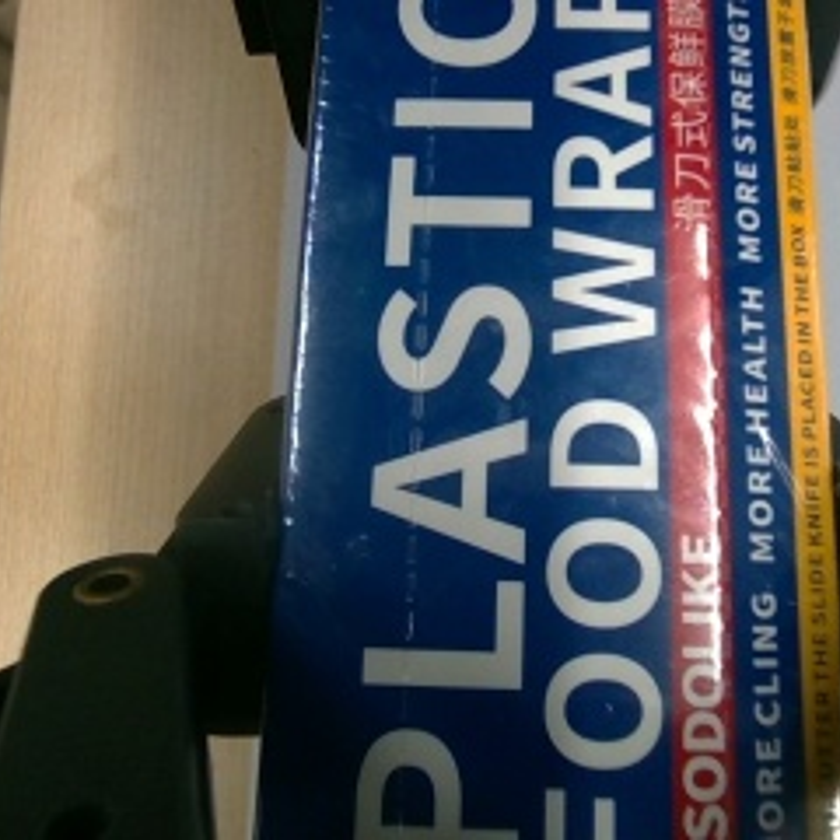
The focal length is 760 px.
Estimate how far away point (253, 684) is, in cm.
7.5
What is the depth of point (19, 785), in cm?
4.8
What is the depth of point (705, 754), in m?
0.067
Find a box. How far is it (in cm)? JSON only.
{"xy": [537, 404], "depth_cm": 7.4}
